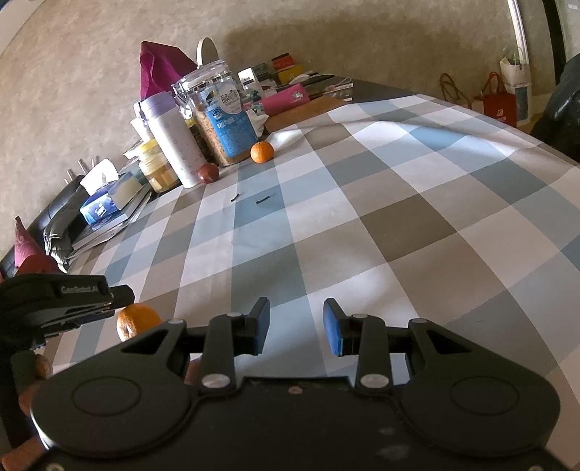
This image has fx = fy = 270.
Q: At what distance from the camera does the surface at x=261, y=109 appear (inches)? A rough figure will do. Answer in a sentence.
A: The surface at x=261, y=109 appears at a camera distance of 24 inches.
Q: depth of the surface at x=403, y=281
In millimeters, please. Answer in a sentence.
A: From the lens, the surface at x=403, y=281 is about 175 millimeters away.
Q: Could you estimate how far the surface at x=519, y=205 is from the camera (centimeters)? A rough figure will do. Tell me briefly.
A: The depth of the surface at x=519, y=205 is 18 centimeters.
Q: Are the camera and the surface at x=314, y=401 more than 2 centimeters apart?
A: Yes.
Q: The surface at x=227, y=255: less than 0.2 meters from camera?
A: No.
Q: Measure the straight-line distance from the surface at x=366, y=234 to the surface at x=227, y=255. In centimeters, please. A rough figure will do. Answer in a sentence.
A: The vector from the surface at x=366, y=234 to the surface at x=227, y=255 has a length of 14 centimeters.
